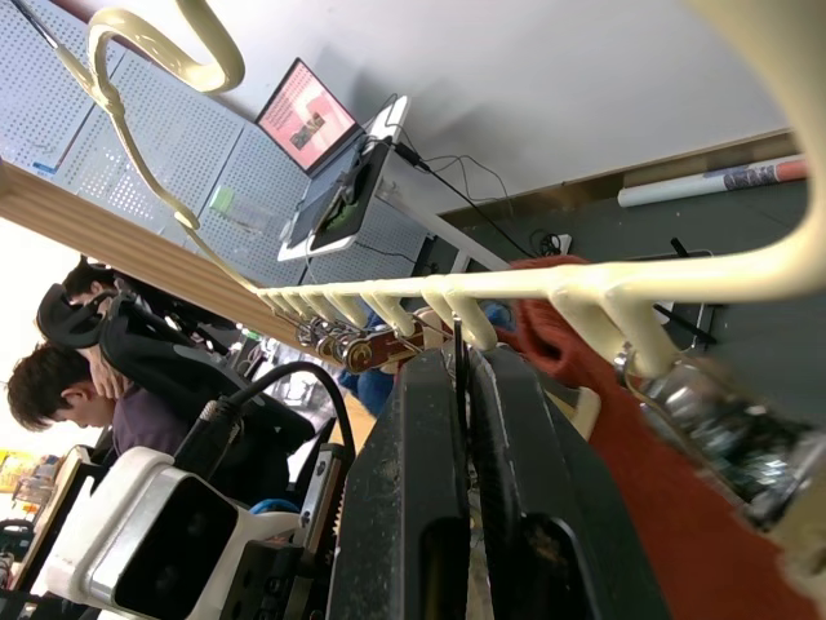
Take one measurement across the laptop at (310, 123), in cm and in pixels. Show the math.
Actual size ≈ 23.4 cm
Opposite edges: (276, 89), (336, 149)
Apparent size = √((336 - 276)² + (149 - 89)²) = 85 px
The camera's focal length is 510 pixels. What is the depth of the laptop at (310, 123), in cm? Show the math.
Distance from the camera = focal length · actual size / apparent size = 510 · 23.4 / 85 = 140.4 cm
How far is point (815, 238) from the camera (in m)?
0.070
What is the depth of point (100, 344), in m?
1.210
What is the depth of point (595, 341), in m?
0.089
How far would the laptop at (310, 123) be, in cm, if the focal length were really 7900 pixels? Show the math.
Distance from the camera = focal length · actual size / apparent size = 7900 · 23.4 / 85 = 2174.8 cm
